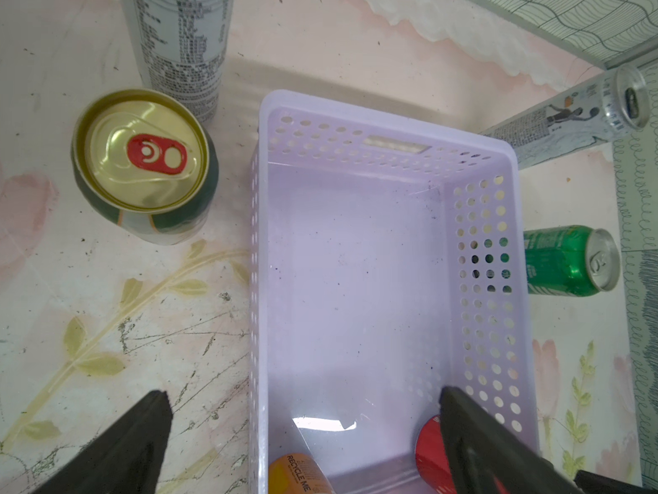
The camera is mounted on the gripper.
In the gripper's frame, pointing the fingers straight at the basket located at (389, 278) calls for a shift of 9.2 cm right and 8.0 cm down.
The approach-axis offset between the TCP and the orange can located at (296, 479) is 5.3 cm.
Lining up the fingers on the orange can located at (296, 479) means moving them 0.5 cm left and 15.4 cm down.
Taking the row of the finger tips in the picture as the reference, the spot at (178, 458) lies below it.
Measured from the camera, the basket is 30.6 cm away.
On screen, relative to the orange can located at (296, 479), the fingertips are higher.
